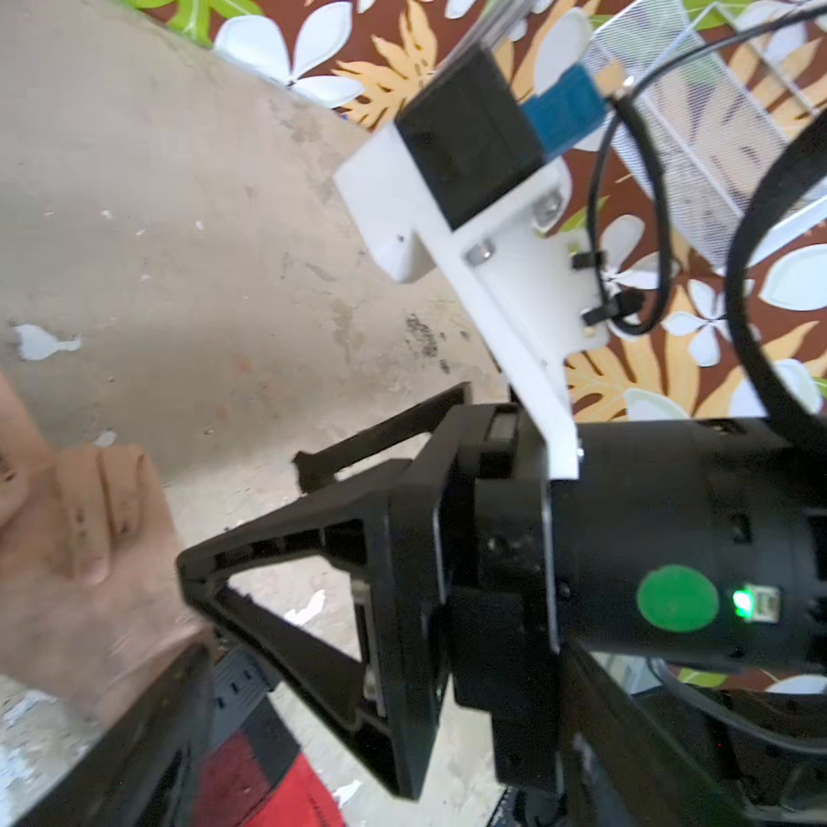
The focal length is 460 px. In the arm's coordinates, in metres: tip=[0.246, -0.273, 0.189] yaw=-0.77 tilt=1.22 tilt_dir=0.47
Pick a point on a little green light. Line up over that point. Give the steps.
Little green light: pixel (743, 598)
Going straight down, the gripper lands at: (387, 668)
Gap right in the picture ≈ 0.049 m
Gap up in the picture ≈ 0.011 m
Picture right, in the arm's axes = (cos(yaw), sin(yaw)) = (cos(-0.77), sin(-0.77)) = (0.718, -0.696)
Picture up, in the arm's axes = (-sin(yaw), cos(yaw)) = (0.696, 0.718)
Move = gap right × picture right + gap up × picture up = 0.049 × (0.718, -0.696) + 0.011 × (0.696, 0.718) = (0.043, -0.026) m
Target = tip + move = (0.246, -0.273) + (0.043, -0.026) = (0.289, -0.299) m
Distance to move = √(0.043² + (-0.026)²) = 0.050 m
Lined up already (within 0.02 m)? 0.050 ≥ 0.02, so no
